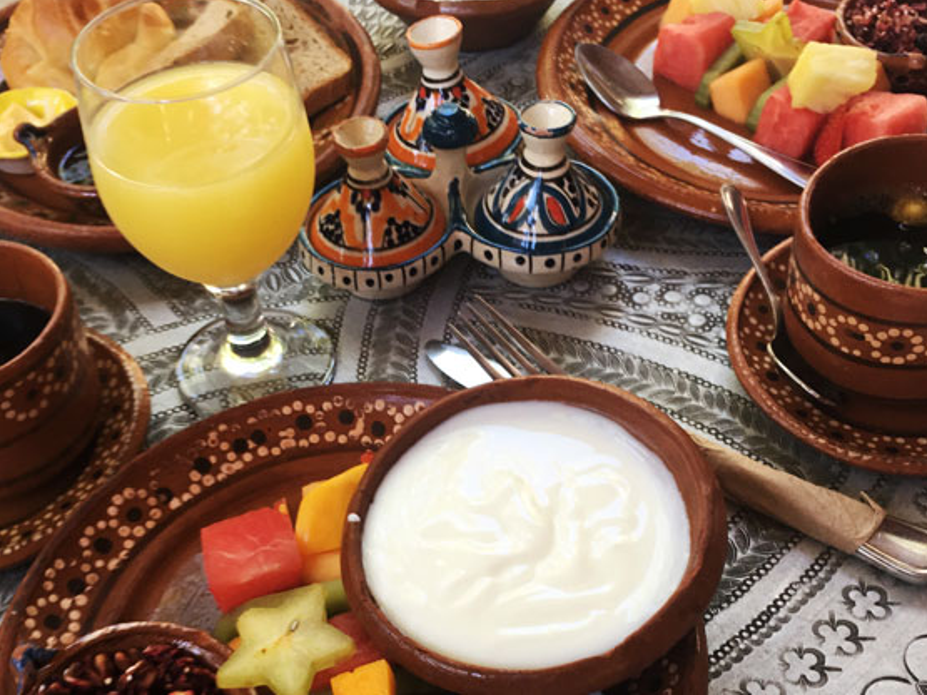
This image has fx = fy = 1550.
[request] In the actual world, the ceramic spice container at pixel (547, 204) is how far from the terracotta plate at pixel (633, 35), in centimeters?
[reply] 18.8 centimeters.
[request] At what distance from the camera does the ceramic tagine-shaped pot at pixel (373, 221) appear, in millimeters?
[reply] 671 millimeters.
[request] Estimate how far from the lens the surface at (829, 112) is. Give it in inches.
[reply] 27.9 inches.
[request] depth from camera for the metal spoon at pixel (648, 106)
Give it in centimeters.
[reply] 75.5 centimeters.
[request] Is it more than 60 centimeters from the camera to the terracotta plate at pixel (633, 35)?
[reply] Yes.
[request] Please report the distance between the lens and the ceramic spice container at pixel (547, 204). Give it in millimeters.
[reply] 668 millimeters.
